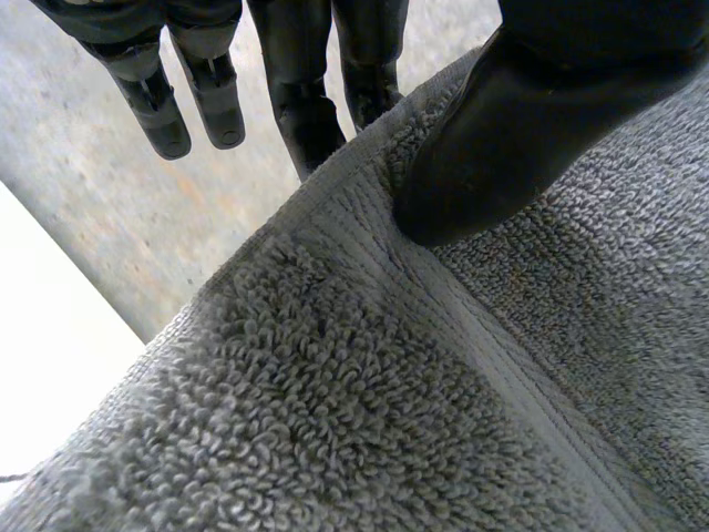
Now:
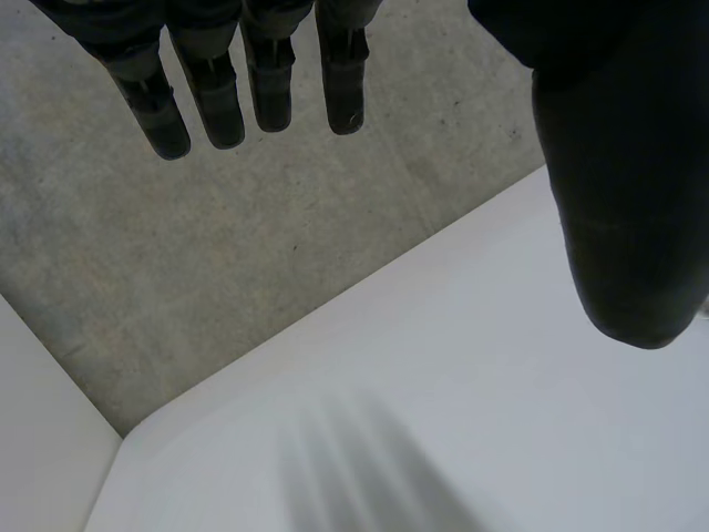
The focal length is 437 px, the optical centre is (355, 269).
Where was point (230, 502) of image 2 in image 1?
out of view
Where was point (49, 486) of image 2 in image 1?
out of view
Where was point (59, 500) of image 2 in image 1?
out of view
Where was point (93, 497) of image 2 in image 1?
out of view
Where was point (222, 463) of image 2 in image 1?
out of view
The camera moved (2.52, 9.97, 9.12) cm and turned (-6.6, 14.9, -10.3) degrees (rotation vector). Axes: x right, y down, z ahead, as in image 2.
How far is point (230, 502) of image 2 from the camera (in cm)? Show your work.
Same point in image 1: out of view, so can't triangulate
Depth by eye ≈ 35.7 cm
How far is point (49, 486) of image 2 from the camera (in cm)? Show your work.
Same point in image 1: out of view, so can't triangulate
Depth by eye ≈ 43.3 cm
